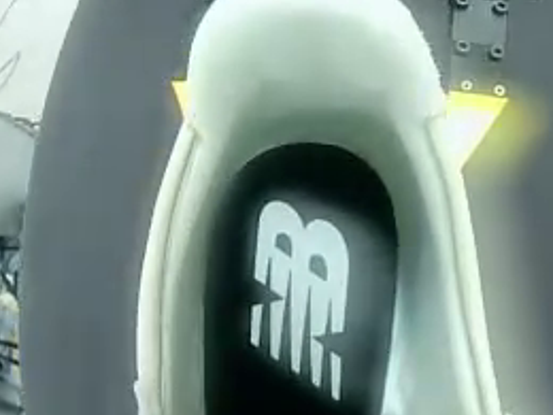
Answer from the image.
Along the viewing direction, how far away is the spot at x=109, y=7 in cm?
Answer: 22.6 cm
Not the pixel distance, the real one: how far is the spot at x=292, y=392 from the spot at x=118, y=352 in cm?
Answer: 9.0 cm
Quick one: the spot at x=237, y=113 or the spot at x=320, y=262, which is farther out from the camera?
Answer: The spot at x=320, y=262
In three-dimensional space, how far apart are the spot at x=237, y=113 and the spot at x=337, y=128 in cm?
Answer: 2.9 cm
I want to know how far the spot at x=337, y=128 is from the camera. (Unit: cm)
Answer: 12.0 cm
